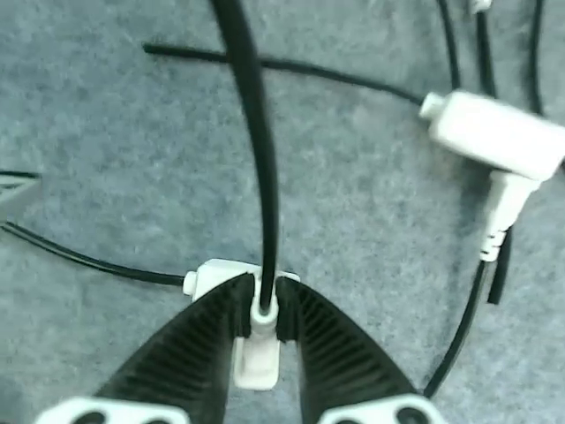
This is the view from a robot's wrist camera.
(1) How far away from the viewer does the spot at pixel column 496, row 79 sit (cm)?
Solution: Roughly 17.7 cm from the viewpoint.
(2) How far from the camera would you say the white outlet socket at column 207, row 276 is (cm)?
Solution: Estimated at 18.7 cm.
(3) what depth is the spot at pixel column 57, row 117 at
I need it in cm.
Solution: It's about 20.0 cm away.
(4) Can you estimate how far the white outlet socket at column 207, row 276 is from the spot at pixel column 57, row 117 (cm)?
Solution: Close to 11.0 cm.
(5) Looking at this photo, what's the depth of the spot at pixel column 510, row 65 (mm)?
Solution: It's roughly 176 mm from the lens.
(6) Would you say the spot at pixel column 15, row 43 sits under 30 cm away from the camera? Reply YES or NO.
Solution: YES.
